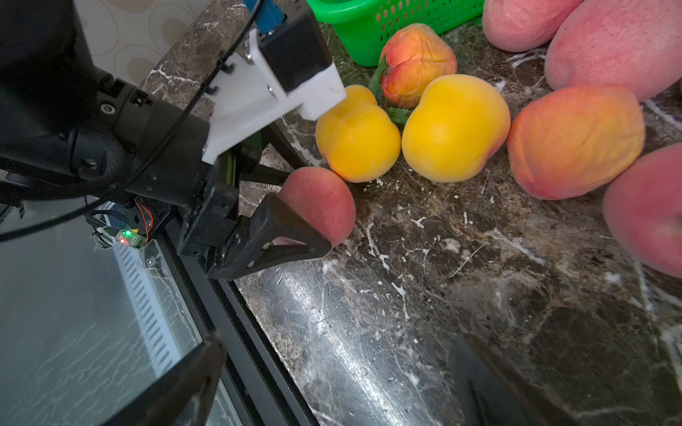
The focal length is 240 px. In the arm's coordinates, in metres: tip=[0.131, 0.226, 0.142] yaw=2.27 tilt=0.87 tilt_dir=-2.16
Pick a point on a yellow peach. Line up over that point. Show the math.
Yellow peach: pixel (356, 141)
Where the gripper would land: (388, 325)
Offset right in the picture ~ -0.008 m
Offset up in the picture ~ 0.138 m
Picture right, in the arm's axes = (cos(yaw), sin(yaw)) = (cos(2.27), sin(2.27)) = (-0.644, 0.765)
Picture up, in the arm's axes = (-sin(yaw), cos(yaw)) = (-0.765, -0.644)
Move = offset right * picture right + offset up * picture up = -0.008 * (-0.644, 0.765) + 0.138 * (-0.765, -0.644) = (-0.100, -0.095) m
New position = tip + move = (0.131, 0.226) + (-0.100, -0.095) = (0.031, 0.131) m
Distance to move = sqrt((-0.100)**2 + (-0.095)**2) = 0.138 m
Lined up before moving (within 0.02 m)? 0.138 >= 0.02, so no
